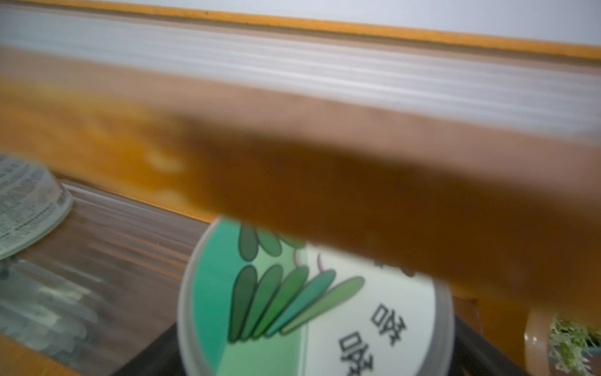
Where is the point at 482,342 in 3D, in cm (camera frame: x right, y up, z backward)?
(5.2, -4.3, -6.4)

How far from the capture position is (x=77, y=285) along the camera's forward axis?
0.150 meters

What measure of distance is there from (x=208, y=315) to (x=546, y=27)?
374 mm

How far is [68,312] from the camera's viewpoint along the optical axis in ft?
0.451

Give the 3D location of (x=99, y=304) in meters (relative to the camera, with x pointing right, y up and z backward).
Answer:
(-0.143, -0.072, -0.141)

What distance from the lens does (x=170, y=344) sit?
0.229 feet

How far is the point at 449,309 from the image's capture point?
61 mm

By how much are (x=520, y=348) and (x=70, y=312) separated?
270 mm

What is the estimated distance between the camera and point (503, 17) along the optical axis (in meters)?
0.221

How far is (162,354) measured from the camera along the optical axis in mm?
67

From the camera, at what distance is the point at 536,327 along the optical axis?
0.109 m

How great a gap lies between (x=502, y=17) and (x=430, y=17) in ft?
0.236

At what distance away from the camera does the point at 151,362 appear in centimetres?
6.7

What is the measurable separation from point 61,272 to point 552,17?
0.493m

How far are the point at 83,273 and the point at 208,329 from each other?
175 millimetres

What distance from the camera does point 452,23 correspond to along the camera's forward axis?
0.229 m

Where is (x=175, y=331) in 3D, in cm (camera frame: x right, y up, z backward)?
(-4.6, -4.5, -7.1)
